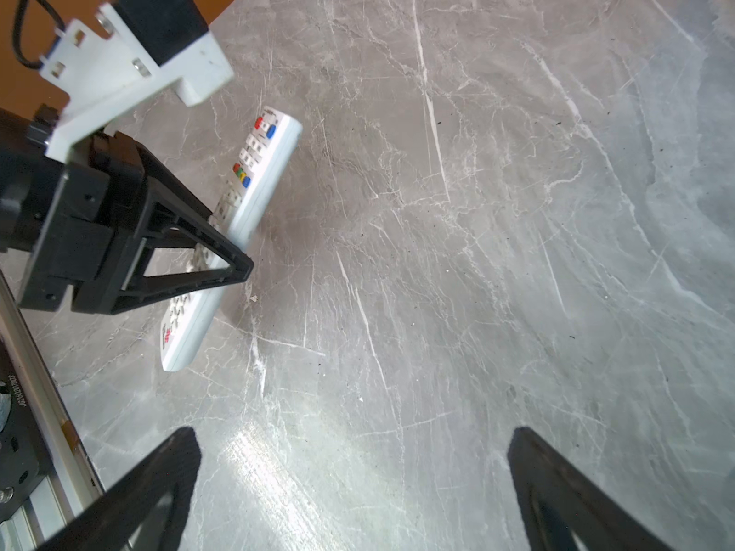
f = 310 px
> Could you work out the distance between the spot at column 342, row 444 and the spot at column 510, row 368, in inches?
5.4 in
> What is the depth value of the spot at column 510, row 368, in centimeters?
23.4 cm
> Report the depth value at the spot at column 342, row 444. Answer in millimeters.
240 mm
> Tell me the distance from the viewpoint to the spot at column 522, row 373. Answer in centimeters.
23.2 cm
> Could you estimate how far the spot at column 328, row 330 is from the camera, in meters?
0.272 m
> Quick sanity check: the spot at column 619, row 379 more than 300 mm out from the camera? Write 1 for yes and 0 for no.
0
